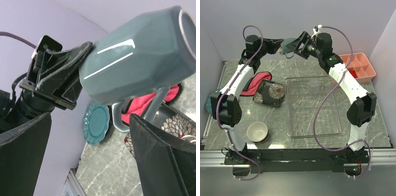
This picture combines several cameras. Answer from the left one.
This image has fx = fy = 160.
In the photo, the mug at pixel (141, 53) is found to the right of the gripper.
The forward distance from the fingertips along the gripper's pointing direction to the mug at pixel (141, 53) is 32 millimeters.
